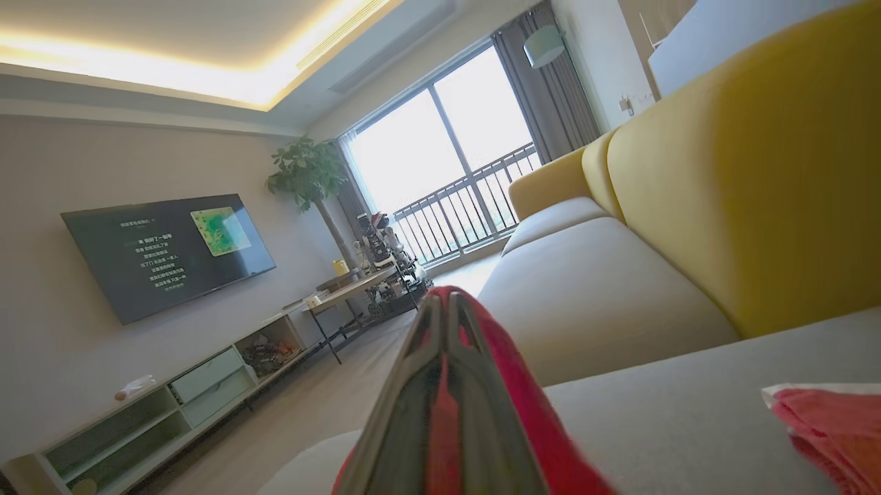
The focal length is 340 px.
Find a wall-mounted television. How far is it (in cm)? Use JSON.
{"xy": [168, 251], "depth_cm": 232.6}
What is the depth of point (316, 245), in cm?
373.0
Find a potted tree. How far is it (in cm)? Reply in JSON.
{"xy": [307, 172], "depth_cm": 353.7}
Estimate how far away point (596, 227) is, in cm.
129.6
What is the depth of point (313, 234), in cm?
375.1
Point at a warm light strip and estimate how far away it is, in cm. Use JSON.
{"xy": [138, 60], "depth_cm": 231.3}
